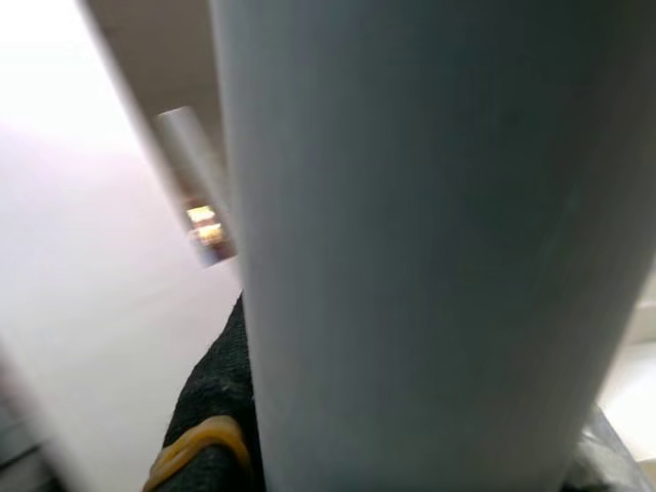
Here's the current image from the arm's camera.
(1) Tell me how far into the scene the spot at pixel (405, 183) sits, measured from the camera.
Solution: 44 mm
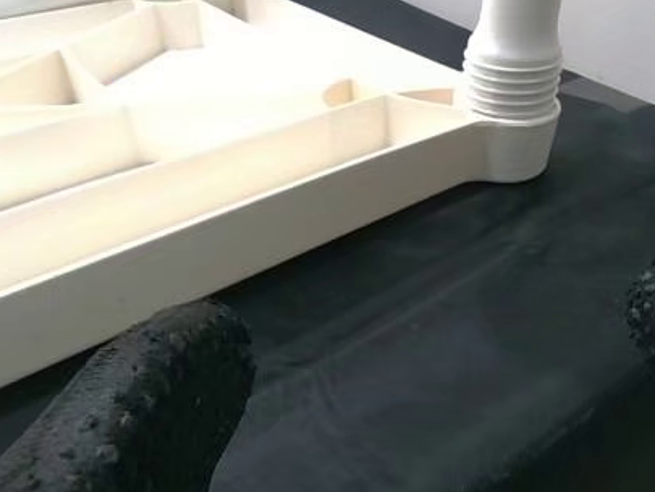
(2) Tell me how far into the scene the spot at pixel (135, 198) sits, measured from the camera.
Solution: 279 mm
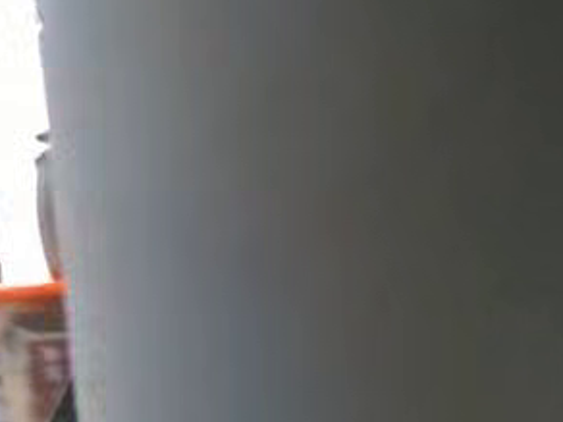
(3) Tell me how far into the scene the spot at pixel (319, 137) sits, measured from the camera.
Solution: 44 mm
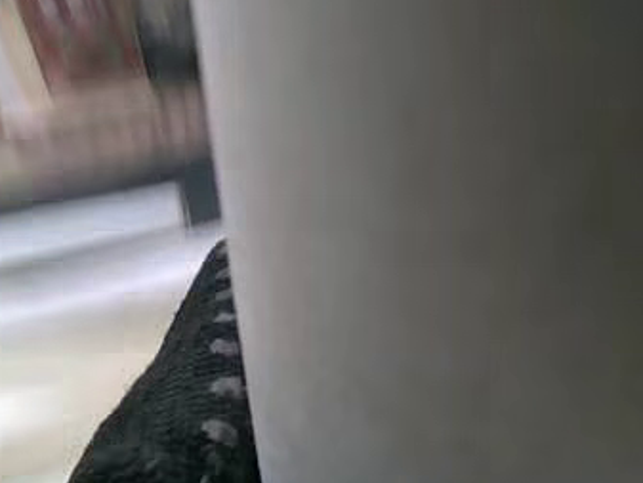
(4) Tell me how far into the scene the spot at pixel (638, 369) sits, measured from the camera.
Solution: 49 mm
